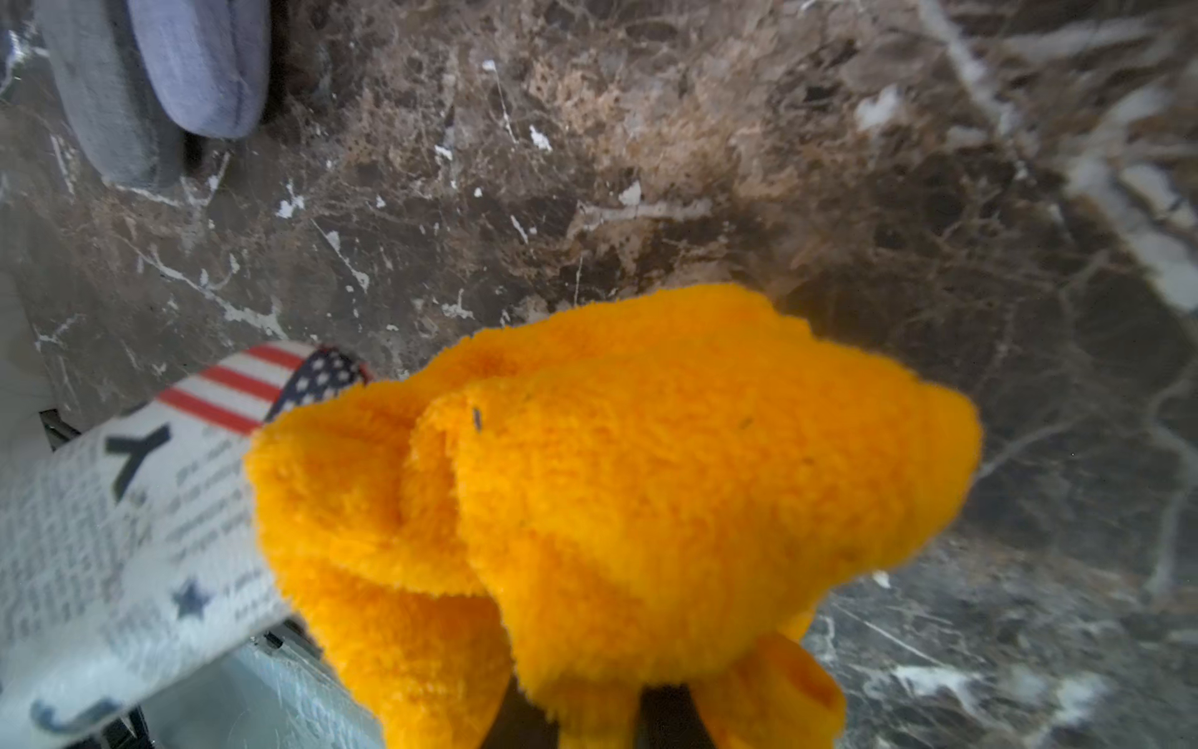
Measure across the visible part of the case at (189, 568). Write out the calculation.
True size ~ 5.7 cm
Opposite edges: (108, 420), (233, 648)
Apparent size = sqrt((233 - 108)**2 + (648 - 420)**2) = 260 px
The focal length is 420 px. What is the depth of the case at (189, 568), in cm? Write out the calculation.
Distance from the camera = focal length * true size / apparent size = 420 * 5.7 / 260 = 9.2 cm
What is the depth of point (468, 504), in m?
0.068
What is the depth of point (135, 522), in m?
0.092
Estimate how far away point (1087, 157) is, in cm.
8.3
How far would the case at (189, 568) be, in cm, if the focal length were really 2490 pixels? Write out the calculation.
Distance from the camera = focal length * true size / apparent size = 2490 * 5.7 / 260 = 54.6 cm
